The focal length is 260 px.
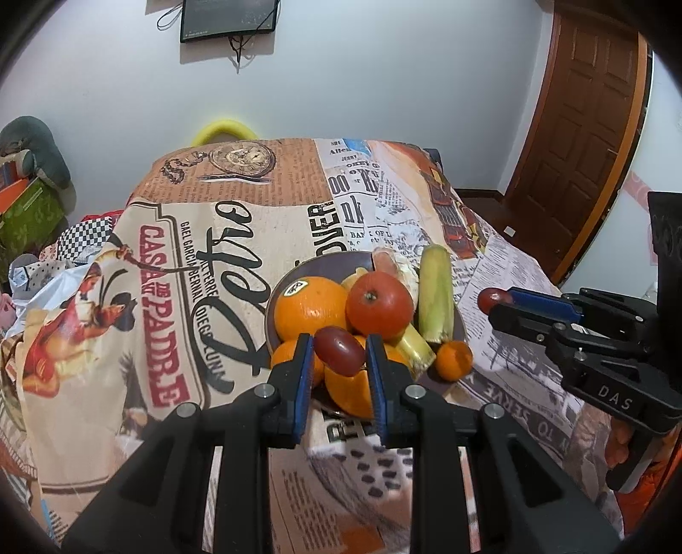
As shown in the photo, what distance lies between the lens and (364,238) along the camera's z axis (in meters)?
0.356

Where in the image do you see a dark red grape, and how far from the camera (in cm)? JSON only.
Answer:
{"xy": [336, 351], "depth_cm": 11.5}

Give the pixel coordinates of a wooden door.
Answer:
(584,141)

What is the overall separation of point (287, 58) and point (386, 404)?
1272mm

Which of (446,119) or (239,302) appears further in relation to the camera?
(446,119)

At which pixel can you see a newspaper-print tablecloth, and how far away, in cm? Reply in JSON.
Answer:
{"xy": [170, 264], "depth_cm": 27.6}

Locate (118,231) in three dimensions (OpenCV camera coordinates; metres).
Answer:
(-0.284, -0.055, 0.241)

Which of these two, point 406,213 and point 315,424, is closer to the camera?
point 315,424

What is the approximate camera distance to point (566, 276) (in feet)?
3.213

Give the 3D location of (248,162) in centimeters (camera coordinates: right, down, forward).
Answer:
(-17.1, -20.8, 43.2)

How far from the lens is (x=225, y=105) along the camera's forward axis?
0.898 metres

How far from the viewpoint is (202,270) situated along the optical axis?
276 mm

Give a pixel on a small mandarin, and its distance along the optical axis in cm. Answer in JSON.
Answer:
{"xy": [455, 360], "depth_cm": 19.0}

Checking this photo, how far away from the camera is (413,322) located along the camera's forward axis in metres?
0.245

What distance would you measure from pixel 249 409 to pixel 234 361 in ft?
0.506

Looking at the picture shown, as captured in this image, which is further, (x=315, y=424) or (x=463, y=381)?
(x=463, y=381)

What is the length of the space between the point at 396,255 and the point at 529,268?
0.262 meters

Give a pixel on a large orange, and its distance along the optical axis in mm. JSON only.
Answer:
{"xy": [308, 307], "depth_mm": 193}

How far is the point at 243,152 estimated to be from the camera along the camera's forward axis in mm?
445

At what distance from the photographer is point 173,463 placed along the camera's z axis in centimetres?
4.3

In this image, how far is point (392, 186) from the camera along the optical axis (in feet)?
1.446

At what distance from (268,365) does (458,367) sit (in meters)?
0.157

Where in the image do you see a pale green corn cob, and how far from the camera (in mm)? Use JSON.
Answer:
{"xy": [434, 293], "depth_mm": 238}
